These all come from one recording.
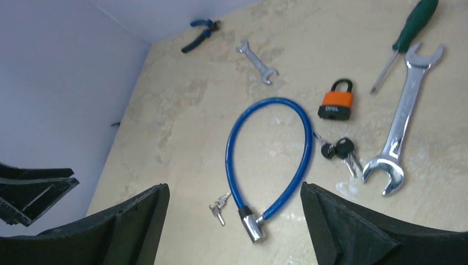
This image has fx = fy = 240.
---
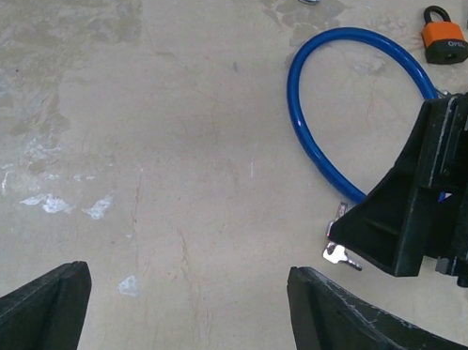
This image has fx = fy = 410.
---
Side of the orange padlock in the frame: right.
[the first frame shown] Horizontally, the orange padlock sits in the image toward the right.
